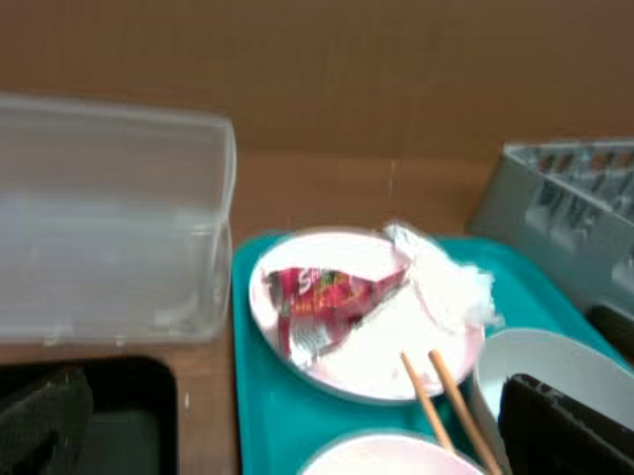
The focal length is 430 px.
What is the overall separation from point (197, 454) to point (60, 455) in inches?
7.05

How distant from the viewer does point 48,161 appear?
38.9 centimetres

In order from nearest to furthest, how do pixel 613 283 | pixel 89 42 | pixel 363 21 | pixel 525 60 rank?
pixel 613 283 < pixel 89 42 < pixel 363 21 < pixel 525 60

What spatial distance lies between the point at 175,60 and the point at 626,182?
0.59 metres

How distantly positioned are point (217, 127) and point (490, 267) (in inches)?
12.09

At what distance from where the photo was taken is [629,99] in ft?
2.35

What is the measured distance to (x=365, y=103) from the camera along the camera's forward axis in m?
0.61

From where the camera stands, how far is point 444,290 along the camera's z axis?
36.9cm

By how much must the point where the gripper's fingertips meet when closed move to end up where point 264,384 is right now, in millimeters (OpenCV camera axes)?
(-29, 64, 189)

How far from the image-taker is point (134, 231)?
0.40m

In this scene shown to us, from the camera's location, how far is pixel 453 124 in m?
0.66

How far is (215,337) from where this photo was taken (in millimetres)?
313

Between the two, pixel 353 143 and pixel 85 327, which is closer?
pixel 85 327

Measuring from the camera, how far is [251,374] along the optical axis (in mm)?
283

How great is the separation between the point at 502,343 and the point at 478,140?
47.0cm

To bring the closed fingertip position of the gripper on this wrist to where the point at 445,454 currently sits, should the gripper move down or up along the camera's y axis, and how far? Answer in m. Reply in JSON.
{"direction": "down", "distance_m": 0.073}

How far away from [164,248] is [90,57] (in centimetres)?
28.1

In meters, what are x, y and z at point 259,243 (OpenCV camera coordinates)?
(-0.053, 0.005, 0.392)

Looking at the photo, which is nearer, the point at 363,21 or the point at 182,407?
the point at 182,407

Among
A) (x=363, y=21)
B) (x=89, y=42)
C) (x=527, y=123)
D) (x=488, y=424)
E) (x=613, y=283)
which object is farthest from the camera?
(x=527, y=123)

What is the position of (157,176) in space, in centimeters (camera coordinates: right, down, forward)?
(-15.7, -6.0, 41.5)

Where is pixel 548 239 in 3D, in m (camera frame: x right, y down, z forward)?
(0.226, 0.002, 0.428)

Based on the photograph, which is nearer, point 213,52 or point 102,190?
point 102,190

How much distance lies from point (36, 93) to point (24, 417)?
0.56 m

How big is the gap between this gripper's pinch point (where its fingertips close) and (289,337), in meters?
0.18

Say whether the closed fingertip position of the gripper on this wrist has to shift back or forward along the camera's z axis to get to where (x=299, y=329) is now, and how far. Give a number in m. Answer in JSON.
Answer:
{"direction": "forward", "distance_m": 0.183}

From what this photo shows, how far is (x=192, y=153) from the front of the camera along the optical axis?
401 millimetres
